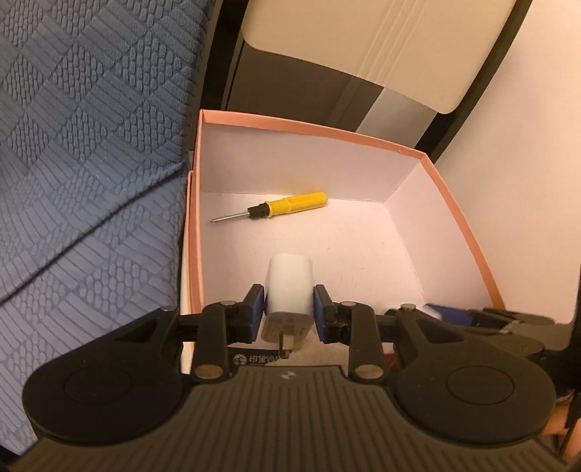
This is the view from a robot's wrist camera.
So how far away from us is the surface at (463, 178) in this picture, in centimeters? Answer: 46.2 centimetres.
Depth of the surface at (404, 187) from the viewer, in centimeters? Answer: 41.7 centimetres.
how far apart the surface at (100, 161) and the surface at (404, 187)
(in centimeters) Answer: 45.4 centimetres.
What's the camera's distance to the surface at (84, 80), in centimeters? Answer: 19.3 centimetres.
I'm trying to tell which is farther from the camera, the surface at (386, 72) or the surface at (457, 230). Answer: The surface at (457, 230).
